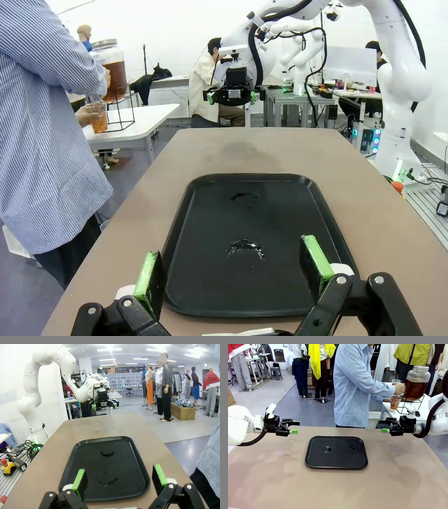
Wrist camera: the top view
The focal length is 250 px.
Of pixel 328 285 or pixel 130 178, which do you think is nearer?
pixel 328 285

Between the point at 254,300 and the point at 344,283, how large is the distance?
0.220 m

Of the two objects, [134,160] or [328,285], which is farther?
[134,160]

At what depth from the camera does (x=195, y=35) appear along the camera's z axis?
138.14 inches

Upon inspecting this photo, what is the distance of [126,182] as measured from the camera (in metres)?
2.448

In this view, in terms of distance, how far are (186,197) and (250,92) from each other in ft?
1.004

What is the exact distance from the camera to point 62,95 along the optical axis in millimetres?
442

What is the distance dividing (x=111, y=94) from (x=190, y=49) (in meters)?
3.261

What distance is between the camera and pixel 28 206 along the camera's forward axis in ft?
1.204

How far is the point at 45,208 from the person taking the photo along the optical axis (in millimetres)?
391

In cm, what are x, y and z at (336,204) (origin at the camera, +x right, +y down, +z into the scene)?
(20.8, 4.4, 46.4)

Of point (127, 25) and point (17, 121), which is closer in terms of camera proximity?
point (17, 121)

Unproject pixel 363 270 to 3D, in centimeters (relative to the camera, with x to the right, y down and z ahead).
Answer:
(19.3, 12.9, 31.4)

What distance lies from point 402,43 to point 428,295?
25.93 inches

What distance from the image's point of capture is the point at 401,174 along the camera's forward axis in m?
0.715

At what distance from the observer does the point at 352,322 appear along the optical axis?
0.244 meters

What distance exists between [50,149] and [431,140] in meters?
3.703

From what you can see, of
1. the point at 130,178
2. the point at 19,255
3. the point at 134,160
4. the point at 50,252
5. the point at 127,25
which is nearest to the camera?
the point at 50,252

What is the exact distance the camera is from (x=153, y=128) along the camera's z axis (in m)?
0.959

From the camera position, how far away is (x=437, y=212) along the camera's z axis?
0.562 meters

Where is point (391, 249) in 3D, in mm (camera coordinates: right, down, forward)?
(264, 110, 346)

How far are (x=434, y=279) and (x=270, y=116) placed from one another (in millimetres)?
2863

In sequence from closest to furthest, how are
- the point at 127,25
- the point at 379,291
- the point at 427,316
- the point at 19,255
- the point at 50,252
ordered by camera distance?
1. the point at 379,291
2. the point at 427,316
3. the point at 50,252
4. the point at 19,255
5. the point at 127,25
